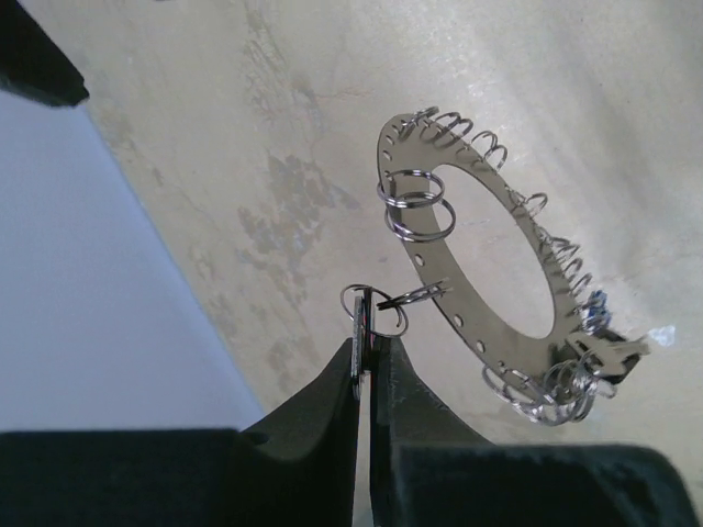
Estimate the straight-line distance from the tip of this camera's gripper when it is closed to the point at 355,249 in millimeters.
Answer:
308

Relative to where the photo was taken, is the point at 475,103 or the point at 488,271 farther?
the point at 488,271

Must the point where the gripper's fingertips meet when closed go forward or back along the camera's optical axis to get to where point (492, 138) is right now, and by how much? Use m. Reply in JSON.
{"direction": "forward", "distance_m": 0.185}

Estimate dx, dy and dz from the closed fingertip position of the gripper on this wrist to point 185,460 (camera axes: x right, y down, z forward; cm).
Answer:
(-1.9, -1.2, -11.4)

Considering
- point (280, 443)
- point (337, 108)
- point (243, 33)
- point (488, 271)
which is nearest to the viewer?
point (280, 443)

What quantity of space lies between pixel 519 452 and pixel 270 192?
1.592ft

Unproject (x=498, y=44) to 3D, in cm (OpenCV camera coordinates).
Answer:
(9.9, -14.7, 30.9)

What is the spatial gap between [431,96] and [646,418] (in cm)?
29.2

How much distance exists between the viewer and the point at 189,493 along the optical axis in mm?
33

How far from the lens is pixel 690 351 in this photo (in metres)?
0.296

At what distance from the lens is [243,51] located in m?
0.455

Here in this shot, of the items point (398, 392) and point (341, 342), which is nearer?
point (398, 392)

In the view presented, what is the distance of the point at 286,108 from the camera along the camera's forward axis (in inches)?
17.58

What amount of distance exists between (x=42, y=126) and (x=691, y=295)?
764 millimetres

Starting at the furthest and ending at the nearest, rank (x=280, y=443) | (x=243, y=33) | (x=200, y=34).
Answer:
(x=200, y=34)
(x=243, y=33)
(x=280, y=443)

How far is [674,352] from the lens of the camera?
11.89 inches

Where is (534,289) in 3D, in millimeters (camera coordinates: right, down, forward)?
(142, 20, 352)

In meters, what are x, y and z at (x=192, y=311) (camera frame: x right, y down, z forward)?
(-0.221, 0.068, 0.690)

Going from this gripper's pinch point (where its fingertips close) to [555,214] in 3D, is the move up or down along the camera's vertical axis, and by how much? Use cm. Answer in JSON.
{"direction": "up", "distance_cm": 6.0}

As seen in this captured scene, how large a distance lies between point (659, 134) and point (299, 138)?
0.982 feet

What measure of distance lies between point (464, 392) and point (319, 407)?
0.371 m

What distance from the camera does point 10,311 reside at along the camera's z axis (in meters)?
0.574

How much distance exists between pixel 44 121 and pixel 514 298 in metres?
0.656

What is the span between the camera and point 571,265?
0.327 meters

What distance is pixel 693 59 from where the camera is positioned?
245 mm

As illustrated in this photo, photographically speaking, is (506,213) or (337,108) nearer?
(506,213)

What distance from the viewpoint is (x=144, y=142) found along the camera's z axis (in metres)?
0.612
